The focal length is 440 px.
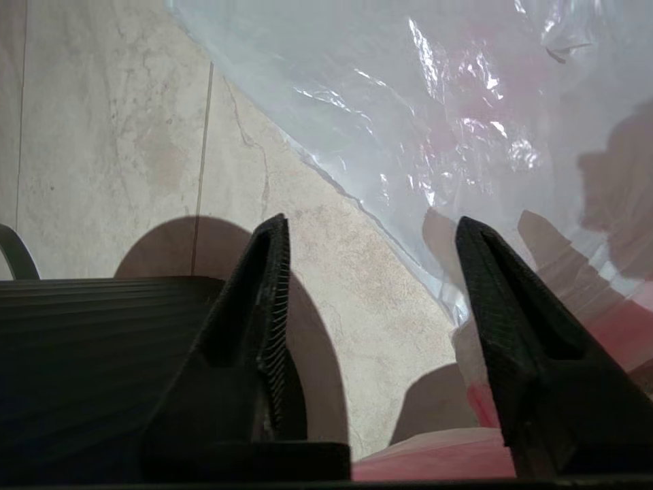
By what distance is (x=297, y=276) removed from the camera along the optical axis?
30.1 centimetres

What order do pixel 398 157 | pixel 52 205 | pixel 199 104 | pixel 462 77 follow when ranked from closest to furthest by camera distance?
pixel 462 77, pixel 398 157, pixel 199 104, pixel 52 205

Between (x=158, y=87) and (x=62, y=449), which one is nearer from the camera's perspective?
(x=62, y=449)

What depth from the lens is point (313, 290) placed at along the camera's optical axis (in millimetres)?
295

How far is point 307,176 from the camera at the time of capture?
0.297m

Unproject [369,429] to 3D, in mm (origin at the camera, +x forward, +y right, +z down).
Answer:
(275, 27, 117)

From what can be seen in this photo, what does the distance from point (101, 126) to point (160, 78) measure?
9.3cm

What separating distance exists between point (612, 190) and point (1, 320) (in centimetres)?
27.6

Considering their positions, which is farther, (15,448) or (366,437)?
(366,437)

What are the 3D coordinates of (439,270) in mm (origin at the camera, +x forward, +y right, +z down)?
(246, 64, 14)

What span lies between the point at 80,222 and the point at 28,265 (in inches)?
4.40

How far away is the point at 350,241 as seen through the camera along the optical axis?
0.916 ft

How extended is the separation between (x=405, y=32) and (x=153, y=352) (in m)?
0.208

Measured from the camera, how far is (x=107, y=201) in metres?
0.421

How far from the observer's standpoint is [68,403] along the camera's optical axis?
18.2 cm

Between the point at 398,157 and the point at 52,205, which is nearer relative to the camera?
the point at 398,157

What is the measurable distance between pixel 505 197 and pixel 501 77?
5.6cm

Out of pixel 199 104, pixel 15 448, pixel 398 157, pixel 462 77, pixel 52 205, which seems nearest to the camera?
pixel 15 448

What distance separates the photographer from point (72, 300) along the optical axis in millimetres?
231

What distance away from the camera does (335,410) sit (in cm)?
28.7

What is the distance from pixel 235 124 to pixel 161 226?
4.51 inches

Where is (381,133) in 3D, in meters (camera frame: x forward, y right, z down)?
(0.257, 0.033, -0.066)

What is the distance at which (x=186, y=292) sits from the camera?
0.294 metres
